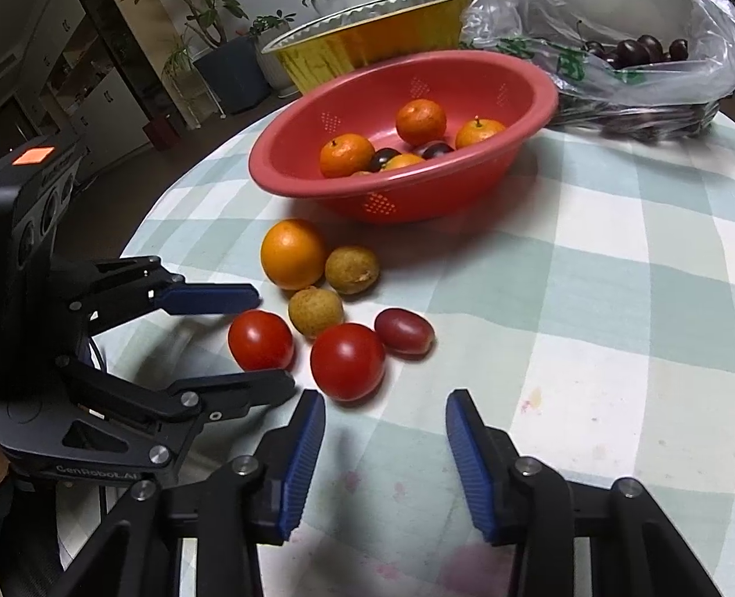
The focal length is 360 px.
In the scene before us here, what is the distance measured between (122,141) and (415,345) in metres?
4.206

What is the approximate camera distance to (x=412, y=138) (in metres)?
0.241

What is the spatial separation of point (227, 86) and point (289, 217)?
8.013ft

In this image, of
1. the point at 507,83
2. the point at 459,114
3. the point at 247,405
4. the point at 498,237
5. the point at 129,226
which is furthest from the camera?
the point at 129,226

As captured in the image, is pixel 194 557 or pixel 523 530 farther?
pixel 194 557

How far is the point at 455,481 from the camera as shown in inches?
4.56

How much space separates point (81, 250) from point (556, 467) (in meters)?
2.989

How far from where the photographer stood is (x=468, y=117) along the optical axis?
9.67 inches

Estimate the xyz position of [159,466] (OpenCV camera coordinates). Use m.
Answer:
(-0.067, 0.052, 0.090)

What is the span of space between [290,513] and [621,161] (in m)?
0.265

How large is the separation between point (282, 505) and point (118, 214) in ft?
8.951

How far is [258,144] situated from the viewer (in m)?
0.222

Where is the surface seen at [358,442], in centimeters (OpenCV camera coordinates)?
(-0.4, 5.9, 13.8)

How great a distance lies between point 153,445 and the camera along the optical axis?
0.095 m

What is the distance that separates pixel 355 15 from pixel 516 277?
45.0 cm

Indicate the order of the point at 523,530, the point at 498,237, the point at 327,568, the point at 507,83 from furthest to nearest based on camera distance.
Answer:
the point at 507,83 > the point at 498,237 > the point at 327,568 > the point at 523,530

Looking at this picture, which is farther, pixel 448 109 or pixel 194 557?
pixel 448 109

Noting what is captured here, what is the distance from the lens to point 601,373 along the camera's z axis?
11.9cm

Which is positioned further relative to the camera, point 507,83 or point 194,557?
point 507,83

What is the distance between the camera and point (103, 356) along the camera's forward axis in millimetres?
241

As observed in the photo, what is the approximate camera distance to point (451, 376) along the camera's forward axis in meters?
0.142

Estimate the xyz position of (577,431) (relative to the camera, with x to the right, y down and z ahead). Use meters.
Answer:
(0.079, 0.050, 0.110)

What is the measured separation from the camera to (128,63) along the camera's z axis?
2.066 meters
